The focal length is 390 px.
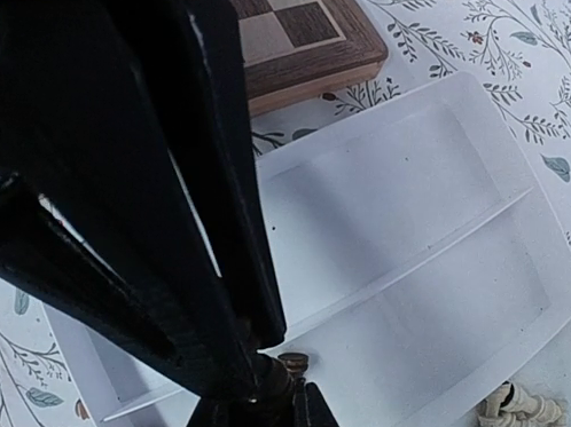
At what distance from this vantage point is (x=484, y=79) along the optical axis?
0.823 feet

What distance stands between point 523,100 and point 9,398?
0.40 metres

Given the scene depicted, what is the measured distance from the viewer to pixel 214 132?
2.41 inches

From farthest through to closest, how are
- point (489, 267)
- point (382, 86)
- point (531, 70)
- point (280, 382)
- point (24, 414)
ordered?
1. point (531, 70)
2. point (382, 86)
3. point (489, 267)
4. point (24, 414)
5. point (280, 382)

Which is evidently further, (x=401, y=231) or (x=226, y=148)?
(x=401, y=231)

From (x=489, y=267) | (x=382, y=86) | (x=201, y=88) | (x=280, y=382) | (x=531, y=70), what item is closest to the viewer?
(x=201, y=88)

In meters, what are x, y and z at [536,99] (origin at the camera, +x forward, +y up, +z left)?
(0.254, 0.087, -0.197)

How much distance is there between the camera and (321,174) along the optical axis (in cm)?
21.7

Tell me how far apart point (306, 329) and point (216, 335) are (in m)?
0.14

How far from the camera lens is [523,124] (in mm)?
247

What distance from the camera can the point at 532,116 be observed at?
0.25m

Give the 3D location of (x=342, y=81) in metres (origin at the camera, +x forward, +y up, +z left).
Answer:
(0.224, 0.078, -0.035)

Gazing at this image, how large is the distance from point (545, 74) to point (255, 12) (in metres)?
0.24

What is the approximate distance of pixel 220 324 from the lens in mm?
64

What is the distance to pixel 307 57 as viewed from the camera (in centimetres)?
20.7

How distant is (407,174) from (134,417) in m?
0.20

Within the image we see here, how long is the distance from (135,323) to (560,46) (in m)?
0.39

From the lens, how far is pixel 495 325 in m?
0.21

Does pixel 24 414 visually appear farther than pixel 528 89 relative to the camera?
No

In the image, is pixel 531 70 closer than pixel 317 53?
No

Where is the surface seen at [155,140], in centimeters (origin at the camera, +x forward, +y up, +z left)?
(4.9, 1.0, 1.7)

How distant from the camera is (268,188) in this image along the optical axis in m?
0.21

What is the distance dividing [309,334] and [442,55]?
0.687ft
